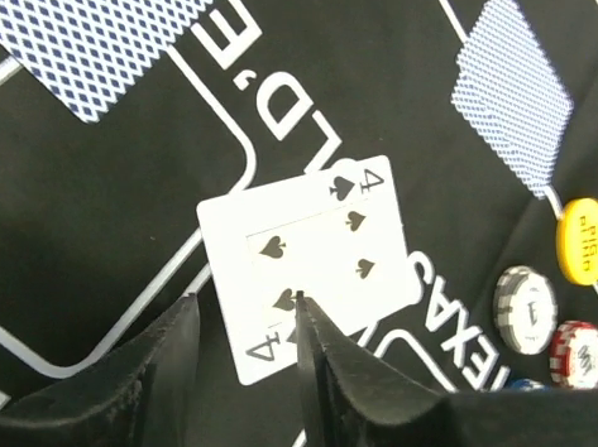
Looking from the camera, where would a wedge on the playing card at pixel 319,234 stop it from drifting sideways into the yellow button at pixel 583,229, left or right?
Right.
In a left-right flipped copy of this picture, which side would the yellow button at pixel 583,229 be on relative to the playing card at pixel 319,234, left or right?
Left.
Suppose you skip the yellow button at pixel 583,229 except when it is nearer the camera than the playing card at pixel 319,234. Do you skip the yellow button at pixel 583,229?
Yes.
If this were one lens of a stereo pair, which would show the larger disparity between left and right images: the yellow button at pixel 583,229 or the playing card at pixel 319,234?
The playing card.
